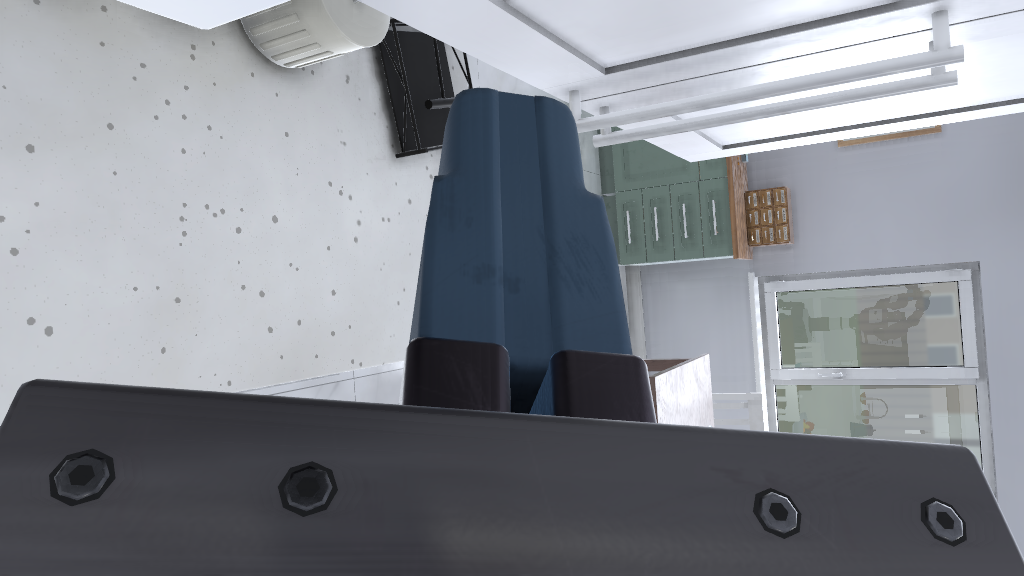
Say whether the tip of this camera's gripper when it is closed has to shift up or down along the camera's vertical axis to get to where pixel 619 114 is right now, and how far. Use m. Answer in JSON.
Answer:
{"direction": "up", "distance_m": 0.150}

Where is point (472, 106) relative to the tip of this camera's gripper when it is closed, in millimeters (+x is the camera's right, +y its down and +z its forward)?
(-3, -8, -20)

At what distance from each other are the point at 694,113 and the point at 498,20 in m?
0.44

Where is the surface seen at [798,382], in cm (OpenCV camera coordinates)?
(175.9, 58.0, 442.5)

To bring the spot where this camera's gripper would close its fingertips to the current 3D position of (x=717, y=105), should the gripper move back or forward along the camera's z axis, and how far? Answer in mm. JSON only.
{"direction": "forward", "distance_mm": 534}

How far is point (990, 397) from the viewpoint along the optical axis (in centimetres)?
388.0

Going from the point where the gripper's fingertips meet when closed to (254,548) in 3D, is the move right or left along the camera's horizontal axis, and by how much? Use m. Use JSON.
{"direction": "left", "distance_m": 0.018}

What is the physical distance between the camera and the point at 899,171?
13.323 feet

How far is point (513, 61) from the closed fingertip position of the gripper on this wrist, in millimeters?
530

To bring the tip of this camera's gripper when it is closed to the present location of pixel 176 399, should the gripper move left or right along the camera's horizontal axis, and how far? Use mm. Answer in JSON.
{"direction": "left", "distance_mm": 27}

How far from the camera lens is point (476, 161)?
0.10 meters

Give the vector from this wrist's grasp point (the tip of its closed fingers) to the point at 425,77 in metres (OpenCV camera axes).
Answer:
(-0.151, -0.354, 1.150)

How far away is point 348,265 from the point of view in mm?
1095

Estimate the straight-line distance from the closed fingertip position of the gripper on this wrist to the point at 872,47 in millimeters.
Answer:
657

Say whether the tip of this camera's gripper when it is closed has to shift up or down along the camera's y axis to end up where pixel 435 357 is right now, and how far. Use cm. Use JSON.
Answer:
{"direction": "down", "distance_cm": 2.7}

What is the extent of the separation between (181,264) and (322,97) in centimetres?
35.7

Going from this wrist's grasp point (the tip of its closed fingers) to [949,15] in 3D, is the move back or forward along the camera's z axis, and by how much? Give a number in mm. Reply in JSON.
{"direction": "forward", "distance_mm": 459}

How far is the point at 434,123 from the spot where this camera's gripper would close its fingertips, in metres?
1.21

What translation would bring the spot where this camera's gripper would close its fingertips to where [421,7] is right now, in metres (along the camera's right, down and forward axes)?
(-0.060, -0.175, 0.370)

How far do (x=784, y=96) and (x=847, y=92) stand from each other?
164 millimetres
